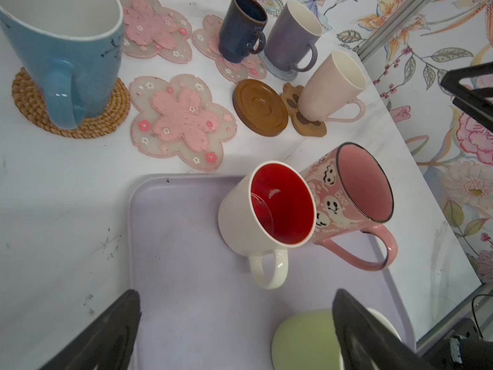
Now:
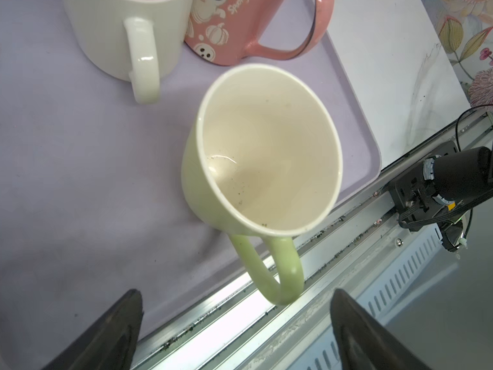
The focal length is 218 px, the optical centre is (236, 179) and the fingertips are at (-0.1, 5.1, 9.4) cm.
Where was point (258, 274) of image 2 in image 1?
out of view
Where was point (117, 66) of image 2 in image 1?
[243, 249]
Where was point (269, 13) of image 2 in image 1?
[347, 231]
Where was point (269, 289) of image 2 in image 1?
out of view
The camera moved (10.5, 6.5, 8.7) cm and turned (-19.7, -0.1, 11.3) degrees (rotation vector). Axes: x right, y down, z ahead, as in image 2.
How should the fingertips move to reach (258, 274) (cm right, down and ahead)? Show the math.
Same point in image 1: out of view, so can't triangulate
Depth by eye: about 14.0 cm
Right of the camera: about 1.4 cm
Down from the camera: about 5.7 cm
Offset = (right, down, depth) - fingertips = (1.4, 5.7, 14.0) - (-0.1, 5.1, 9.4) = (1.5, 0.6, 4.6) cm
If I closed now, would that point be between the fingertips? no
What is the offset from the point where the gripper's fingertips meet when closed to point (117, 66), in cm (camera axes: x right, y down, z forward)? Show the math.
Same point in image 1: (243, 249)
Lens distortion: small
With the camera's turn undone = (243, 249) rotated by (19.7, 0.1, -11.3) degrees = (249, 170)
Shift in x = 249 - 117 = 132 px
Pixels from centre = 249 - 236 = 13 px
Depth = (focal length * move right - pixels from centre * move ahead) / shift = (218 * 10.5 - 13 * 8.7) / 132 = (2289 - 113.1) / 132 = 2175.9 / 132 = 16.5 cm
Right of the camera: about -9.0 cm
Down from the camera: about -8.0 cm
Offset = (right, down, depth) - fingertips = (-9.0, -8.0, 16.5) - (-0.1, 5.1, 9.4) = (-8.9, -13.1, 7.1) cm
If I closed now, would that point be between the fingertips? no
